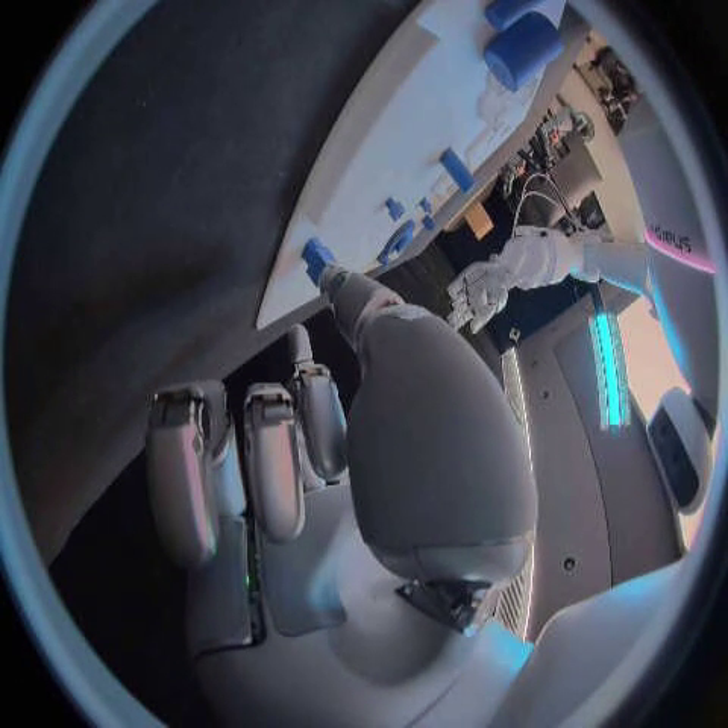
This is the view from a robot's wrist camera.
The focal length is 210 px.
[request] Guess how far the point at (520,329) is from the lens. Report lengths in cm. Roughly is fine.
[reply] 216 centimetres
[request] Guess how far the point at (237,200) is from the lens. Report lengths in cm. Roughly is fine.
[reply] 8 centimetres
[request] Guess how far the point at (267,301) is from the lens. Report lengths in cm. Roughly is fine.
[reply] 17 centimetres
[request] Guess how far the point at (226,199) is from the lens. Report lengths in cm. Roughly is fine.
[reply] 7 centimetres
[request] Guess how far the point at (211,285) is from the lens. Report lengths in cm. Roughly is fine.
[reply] 10 centimetres
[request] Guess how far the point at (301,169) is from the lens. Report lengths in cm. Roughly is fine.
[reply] 9 centimetres
